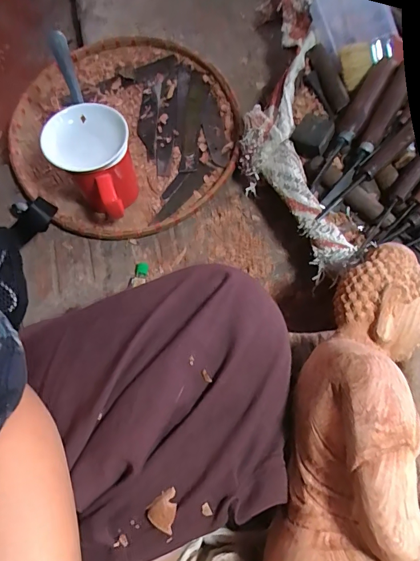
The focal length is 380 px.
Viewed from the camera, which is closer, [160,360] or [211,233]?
[160,360]

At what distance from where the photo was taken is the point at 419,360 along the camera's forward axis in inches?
12.49

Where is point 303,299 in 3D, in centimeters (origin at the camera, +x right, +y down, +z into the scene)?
(10.5, 2.1, 43.1)

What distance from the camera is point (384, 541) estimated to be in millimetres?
187

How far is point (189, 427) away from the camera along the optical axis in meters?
0.23

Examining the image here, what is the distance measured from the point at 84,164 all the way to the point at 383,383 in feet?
1.07

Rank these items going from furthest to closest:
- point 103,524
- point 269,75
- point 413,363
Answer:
1. point 269,75
2. point 413,363
3. point 103,524

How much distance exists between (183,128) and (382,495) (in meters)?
0.48

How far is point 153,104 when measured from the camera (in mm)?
548

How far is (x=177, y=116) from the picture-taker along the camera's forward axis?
54.2 centimetres

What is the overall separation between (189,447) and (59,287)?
31.1 cm

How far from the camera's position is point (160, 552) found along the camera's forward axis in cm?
24.3

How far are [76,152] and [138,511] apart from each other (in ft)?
1.09

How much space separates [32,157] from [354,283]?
469 millimetres

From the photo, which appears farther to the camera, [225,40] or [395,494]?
[225,40]

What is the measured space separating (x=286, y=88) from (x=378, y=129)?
121 mm

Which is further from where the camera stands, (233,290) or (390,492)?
(233,290)

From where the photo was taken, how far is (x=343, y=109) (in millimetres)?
442

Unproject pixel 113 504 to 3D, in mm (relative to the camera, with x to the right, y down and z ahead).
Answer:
(-58, 133, 229)

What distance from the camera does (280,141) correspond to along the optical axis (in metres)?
0.43

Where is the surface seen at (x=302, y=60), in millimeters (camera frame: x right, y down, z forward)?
(115, -272, 475)

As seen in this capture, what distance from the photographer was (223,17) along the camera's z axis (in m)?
0.57

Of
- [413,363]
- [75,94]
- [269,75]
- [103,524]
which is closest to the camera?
[103,524]
